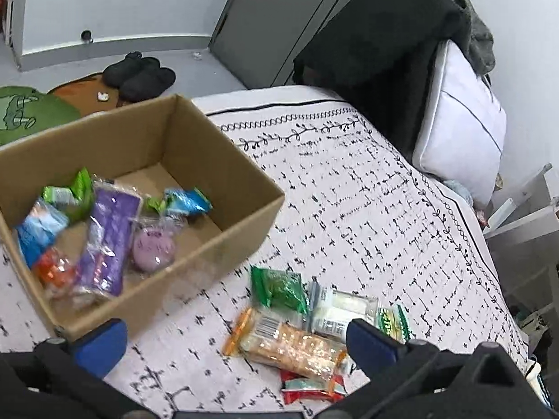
Which direction should a lid resting on the green packet located at (277, 289) be shifted in the image to cover the purple packet located at (99, 271) instead, left or right? Answer: left
If a reach ended at the purple packet located at (99, 271) instead of the green packet located at (277, 289), which way must the arm go to fix it, right or left? Answer: right
